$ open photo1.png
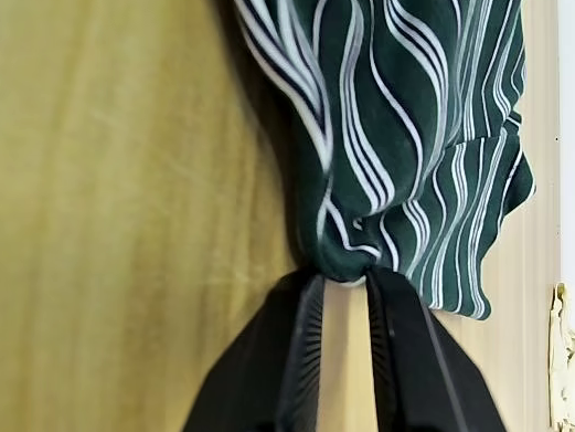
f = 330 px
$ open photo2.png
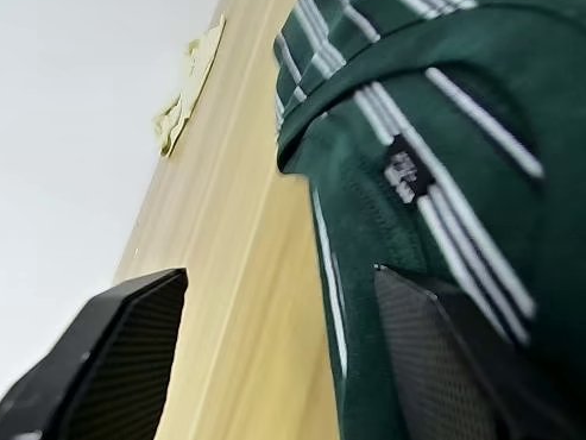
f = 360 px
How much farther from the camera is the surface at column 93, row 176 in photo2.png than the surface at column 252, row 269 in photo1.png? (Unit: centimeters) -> 48.6cm
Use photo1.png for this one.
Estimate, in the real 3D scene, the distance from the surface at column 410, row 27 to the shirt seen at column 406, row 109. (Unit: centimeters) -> about 2.4cm
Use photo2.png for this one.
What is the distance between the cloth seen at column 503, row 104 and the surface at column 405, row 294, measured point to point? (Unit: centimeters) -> about 6.1cm
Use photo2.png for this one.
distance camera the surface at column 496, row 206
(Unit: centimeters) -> about 9.3cm
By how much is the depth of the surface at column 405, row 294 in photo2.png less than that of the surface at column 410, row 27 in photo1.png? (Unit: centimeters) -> 2.7cm
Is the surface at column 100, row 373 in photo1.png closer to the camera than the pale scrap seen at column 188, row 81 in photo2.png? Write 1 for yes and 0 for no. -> 1
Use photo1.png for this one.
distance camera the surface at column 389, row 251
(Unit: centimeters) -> about 11.9cm
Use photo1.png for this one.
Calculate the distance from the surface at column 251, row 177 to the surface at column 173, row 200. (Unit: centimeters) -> about 2.0cm
